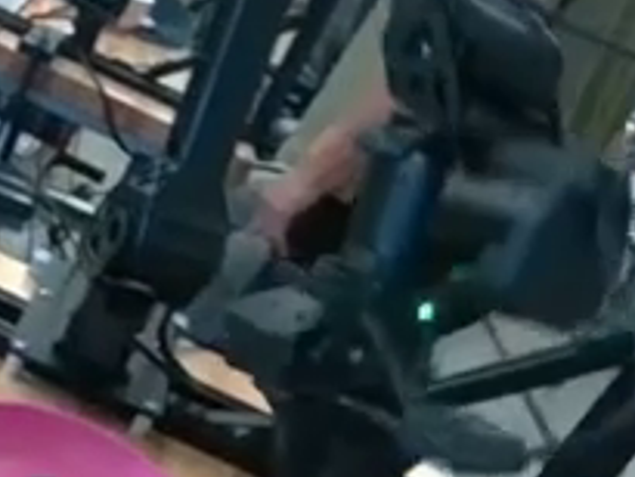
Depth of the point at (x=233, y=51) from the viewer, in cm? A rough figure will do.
69 cm
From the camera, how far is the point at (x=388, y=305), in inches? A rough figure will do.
19 in
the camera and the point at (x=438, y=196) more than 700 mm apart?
no
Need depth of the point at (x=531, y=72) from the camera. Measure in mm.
511 mm
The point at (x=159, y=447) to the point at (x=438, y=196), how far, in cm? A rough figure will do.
36 cm
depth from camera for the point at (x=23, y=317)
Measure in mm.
754 mm
